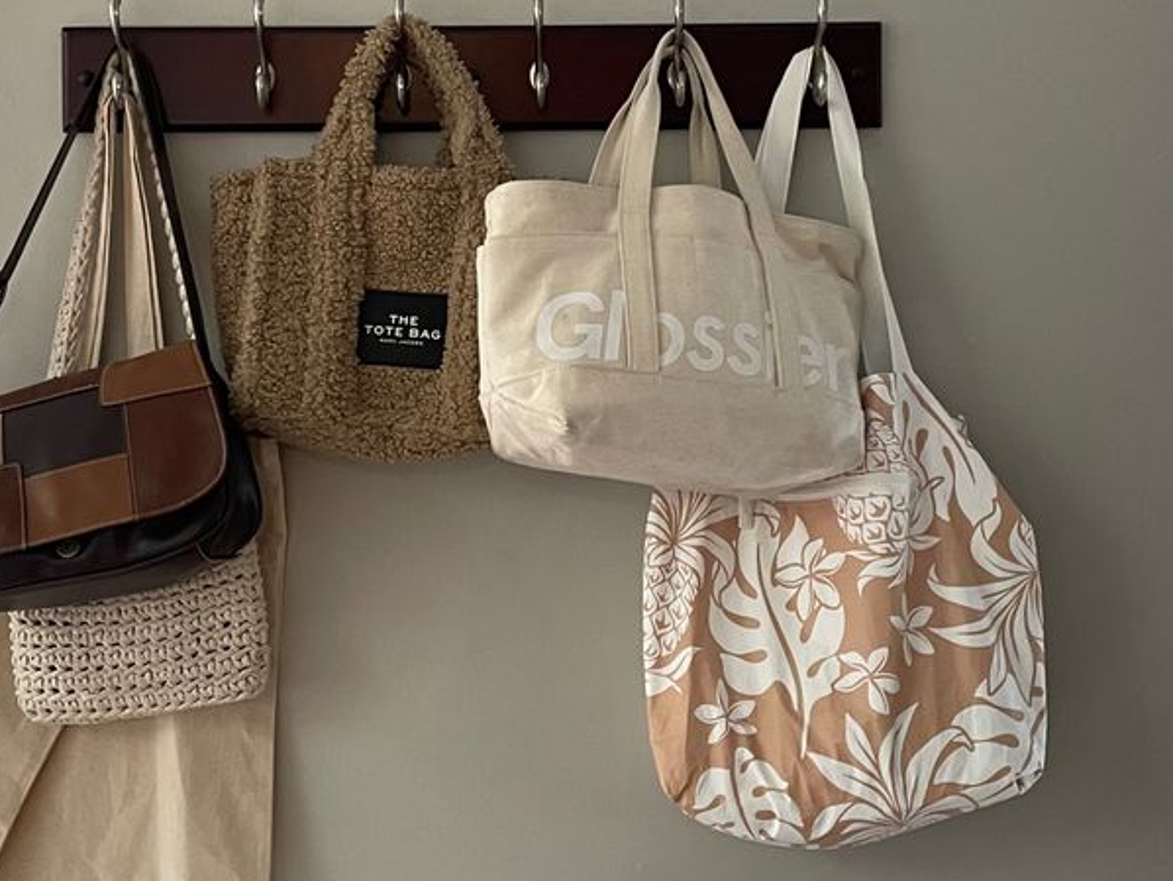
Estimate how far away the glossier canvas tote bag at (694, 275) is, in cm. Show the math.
Endpoints: (668, 30), (668, 490)
Actual size ≈ 34.7 cm
Apparent size = 490 − 30 = 460 px
Focal length ≈ 1450 px
Distance = focal length × actual size / apparent size = 1450 × 34.7 / 460 = 109.4 cm
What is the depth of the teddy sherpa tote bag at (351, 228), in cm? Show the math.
Endpoints: (387, 17), (387, 460)
Actual size ≈ 35.7 cm
Apparent size = 460 − 17 = 443 px
Distance = focal length × actual size / apparent size = 1450 × 35.7 / 443 = 116.9 cm
